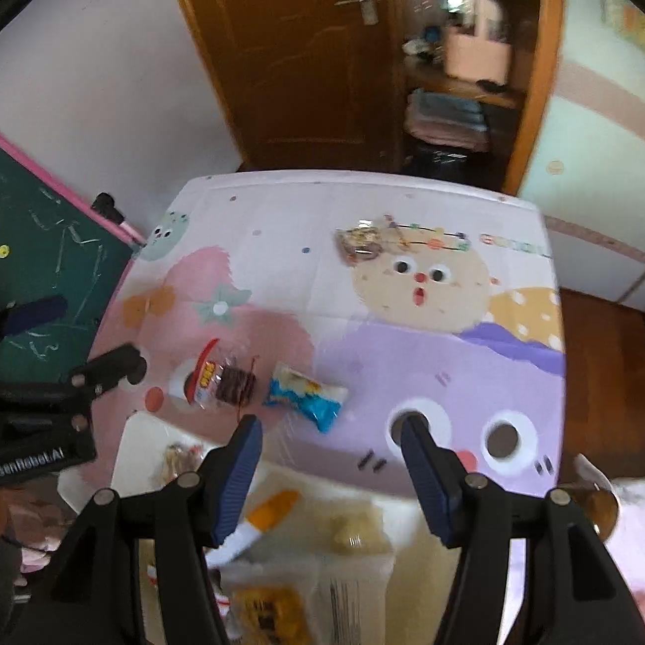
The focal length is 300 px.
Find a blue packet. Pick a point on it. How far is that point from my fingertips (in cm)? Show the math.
Where the fingertips would meet: pixel (333, 425), depth: about 12.9 cm
Blue packet: pixel (320, 402), depth: about 29.2 cm
Ahead = object depth - fingertip depth = 29.2 - 12.9 = 16.3 cm
Right of the fingertips: about -1.1 cm
Down from the fingertips: about 2.2 cm
Straight-line distance = sqrt(ahead^2 + right^2 + down^2) = sqrt(16.3^2 + (-1.1)^2 + 2.2^2) = 16.5 cm
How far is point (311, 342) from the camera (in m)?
0.34
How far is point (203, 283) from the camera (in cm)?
39.5
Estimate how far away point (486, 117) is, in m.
0.75
